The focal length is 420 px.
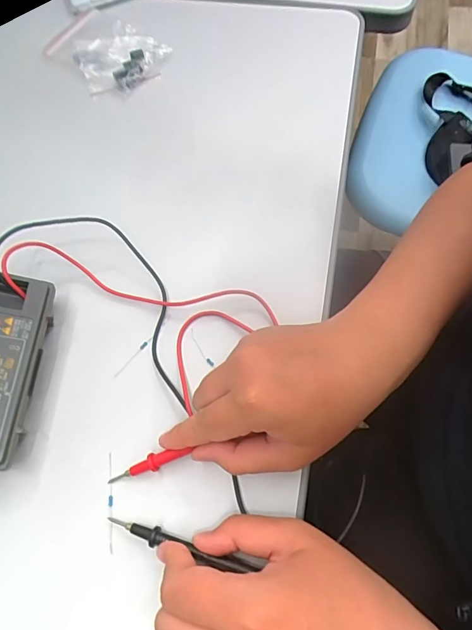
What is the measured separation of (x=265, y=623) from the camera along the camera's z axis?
0.581ft

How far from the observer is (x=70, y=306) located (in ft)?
1.029

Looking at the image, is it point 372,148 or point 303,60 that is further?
point 372,148

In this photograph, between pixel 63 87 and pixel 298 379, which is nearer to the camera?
pixel 298 379

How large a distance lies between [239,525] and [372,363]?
116 mm

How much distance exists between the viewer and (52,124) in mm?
423

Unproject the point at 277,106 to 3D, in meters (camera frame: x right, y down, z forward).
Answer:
(0.051, -0.259, 0.527)

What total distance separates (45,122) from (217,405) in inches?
14.08

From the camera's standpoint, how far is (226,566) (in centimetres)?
23.4

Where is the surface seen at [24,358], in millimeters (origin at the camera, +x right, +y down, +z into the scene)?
(-135, 28, 269)

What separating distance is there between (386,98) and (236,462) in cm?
62.4

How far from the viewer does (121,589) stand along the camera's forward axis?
0.254 metres

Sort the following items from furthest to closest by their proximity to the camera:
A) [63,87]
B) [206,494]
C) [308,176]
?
[308,176] → [63,87] → [206,494]

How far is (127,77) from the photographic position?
0.377 meters

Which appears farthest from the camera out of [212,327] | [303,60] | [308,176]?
[308,176]

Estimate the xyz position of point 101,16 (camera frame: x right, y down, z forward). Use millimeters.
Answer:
(-128, -282, 402)

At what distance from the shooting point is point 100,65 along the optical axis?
0.388 metres

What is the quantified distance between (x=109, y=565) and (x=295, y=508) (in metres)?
0.117

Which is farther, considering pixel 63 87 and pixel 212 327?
pixel 63 87

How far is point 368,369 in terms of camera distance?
228 millimetres

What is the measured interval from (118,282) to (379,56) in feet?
3.792

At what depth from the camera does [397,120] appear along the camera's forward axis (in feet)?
2.129

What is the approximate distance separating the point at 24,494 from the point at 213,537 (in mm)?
128
